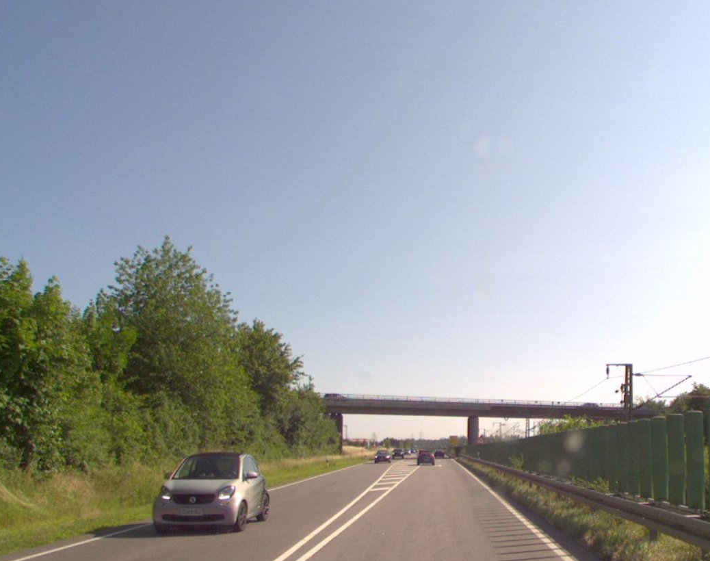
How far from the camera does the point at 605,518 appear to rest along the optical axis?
38.8ft

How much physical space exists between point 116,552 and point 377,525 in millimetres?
5052

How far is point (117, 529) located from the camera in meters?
13.5

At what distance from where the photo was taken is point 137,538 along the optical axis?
12.0 meters

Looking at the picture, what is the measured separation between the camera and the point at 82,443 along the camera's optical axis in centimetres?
2029

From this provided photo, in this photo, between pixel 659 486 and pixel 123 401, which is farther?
pixel 123 401

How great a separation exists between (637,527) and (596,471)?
2.32 metres

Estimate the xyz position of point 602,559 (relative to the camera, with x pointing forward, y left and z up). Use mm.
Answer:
(8257, -3424, -3726)

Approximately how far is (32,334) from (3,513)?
15.9 ft

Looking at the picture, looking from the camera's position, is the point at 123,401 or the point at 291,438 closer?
the point at 123,401

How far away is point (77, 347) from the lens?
62.1ft

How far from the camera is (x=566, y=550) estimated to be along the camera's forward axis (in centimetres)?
901

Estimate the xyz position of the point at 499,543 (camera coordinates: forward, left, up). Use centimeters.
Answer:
(999, -236, -416)

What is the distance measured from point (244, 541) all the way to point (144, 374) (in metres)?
20.7

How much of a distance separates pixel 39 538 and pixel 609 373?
37.0 m

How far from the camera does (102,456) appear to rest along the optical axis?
22203 mm

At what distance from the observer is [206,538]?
11.8 metres

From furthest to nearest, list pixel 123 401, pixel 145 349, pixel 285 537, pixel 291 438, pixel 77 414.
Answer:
pixel 291 438 > pixel 145 349 > pixel 123 401 > pixel 77 414 > pixel 285 537

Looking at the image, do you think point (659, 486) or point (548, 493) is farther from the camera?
point (548, 493)

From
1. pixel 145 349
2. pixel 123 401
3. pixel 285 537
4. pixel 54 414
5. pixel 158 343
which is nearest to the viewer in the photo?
pixel 285 537

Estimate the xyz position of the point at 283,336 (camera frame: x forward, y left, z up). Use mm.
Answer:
(46893, 4664, -4021)

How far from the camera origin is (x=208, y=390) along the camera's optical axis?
32.6 meters

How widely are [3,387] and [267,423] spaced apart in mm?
28766
